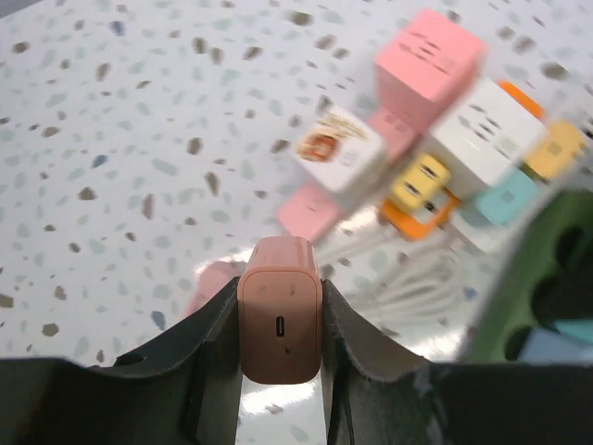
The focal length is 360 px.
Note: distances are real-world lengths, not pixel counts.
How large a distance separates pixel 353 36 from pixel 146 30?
0.755 feet

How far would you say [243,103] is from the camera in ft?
1.228

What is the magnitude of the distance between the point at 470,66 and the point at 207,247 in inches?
10.95

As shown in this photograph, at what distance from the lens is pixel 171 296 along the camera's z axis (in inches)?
14.30

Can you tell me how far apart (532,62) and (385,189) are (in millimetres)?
183

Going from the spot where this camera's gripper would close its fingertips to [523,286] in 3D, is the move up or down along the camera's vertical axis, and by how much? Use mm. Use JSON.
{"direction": "down", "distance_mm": 24}

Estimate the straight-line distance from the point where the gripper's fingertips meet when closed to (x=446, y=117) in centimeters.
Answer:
18.1

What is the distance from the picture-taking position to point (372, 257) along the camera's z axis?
0.340 metres

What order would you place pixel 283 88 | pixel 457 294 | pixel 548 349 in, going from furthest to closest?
pixel 283 88 → pixel 457 294 → pixel 548 349

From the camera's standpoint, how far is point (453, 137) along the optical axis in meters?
0.250

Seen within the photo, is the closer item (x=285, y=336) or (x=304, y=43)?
(x=285, y=336)

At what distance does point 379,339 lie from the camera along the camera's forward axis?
8.5cm

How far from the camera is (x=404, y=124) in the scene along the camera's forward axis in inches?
12.44

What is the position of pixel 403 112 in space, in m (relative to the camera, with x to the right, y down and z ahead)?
(0.085, -0.095, 0.303)

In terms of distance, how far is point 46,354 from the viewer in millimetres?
375

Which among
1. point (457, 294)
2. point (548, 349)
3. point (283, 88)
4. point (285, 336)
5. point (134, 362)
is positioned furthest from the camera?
point (283, 88)

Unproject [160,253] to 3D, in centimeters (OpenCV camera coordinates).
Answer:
(-14.5, 2.9, 37.0)

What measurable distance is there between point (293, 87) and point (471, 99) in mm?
181

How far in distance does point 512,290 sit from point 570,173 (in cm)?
12.5

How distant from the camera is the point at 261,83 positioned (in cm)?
37.4

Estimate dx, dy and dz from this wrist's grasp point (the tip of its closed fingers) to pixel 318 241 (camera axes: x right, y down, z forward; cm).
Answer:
(2.3, -0.9, 19.7)

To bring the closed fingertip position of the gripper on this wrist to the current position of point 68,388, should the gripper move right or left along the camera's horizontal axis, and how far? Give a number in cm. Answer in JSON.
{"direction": "left", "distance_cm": 1.8}

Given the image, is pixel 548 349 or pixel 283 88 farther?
pixel 283 88

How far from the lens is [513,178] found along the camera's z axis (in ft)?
0.854

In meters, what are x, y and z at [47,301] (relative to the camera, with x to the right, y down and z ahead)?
(-0.272, 0.081, 0.382)

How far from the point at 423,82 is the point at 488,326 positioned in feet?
0.682

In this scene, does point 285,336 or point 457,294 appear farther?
point 457,294
